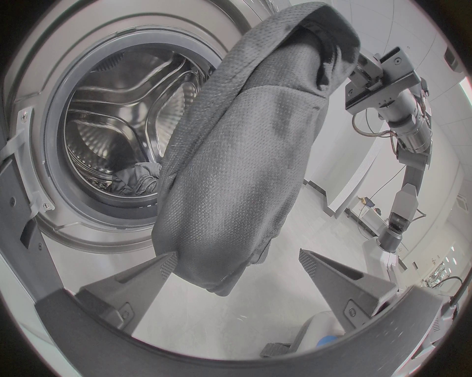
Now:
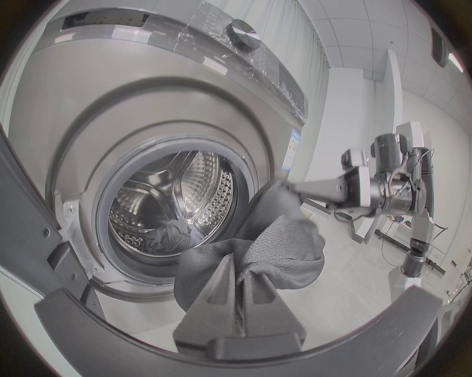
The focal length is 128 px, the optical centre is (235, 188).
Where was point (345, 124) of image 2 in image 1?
[338, 101]
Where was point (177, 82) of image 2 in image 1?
out of view
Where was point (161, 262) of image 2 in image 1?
[126, 204]
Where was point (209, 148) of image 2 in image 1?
[195, 47]
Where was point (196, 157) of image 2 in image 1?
[176, 93]
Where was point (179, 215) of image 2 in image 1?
[152, 159]
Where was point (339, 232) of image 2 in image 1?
[312, 202]
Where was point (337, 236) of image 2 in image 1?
[310, 205]
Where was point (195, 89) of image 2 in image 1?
out of view
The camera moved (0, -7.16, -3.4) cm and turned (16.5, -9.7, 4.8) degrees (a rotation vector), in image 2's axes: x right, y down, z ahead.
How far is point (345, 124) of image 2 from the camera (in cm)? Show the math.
In image 1: (338, 101)
Lens distortion: too large to triangulate
Estimated depth ≈ 162.4 cm
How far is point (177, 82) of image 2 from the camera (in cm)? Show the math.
In image 1: out of view, so can't triangulate
Estimated depth ≈ 12.2 cm
